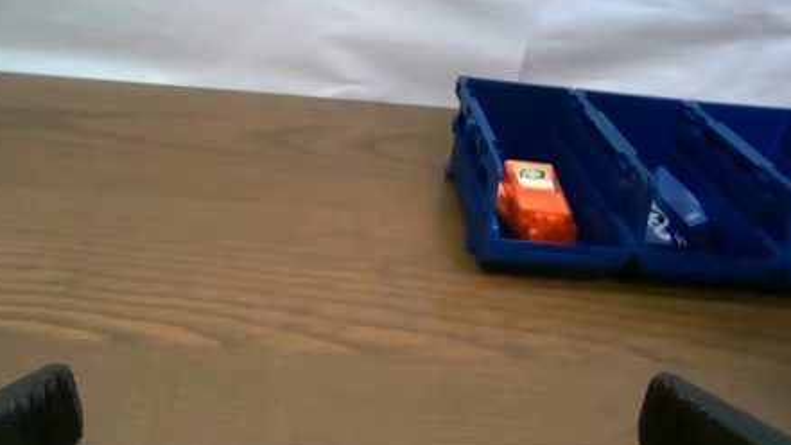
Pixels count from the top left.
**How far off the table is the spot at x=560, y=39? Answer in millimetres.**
88 millimetres

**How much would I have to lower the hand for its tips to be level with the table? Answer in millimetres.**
169 millimetres

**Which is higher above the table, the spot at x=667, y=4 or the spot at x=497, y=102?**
the spot at x=667, y=4

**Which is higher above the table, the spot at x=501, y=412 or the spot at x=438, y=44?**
the spot at x=438, y=44

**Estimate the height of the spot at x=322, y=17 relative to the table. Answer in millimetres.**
86 millimetres

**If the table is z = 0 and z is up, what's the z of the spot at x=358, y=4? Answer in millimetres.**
103 millimetres

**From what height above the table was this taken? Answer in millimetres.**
250 millimetres

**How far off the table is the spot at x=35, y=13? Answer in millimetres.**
64 millimetres

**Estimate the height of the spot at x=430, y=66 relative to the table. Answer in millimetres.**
47 millimetres

